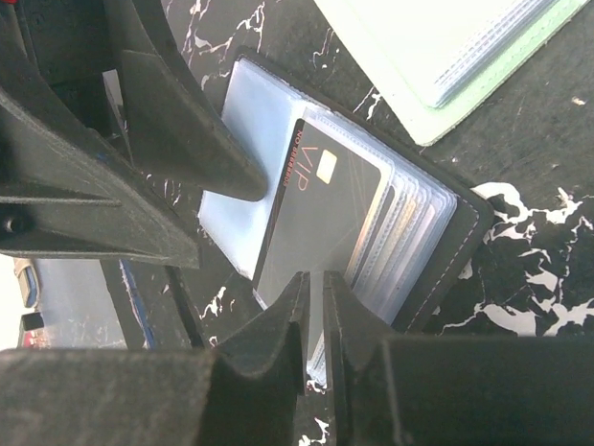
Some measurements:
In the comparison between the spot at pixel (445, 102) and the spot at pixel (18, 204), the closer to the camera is the spot at pixel (445, 102).
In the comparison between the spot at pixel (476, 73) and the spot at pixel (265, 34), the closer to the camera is the spot at pixel (476, 73).
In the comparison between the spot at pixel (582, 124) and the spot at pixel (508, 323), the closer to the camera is the spot at pixel (582, 124).
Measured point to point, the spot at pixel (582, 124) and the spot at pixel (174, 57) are 16.6 centimetres apart.
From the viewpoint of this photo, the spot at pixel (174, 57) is 19.3 centimetres away.
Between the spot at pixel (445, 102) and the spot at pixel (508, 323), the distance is 7.3 centimetres.
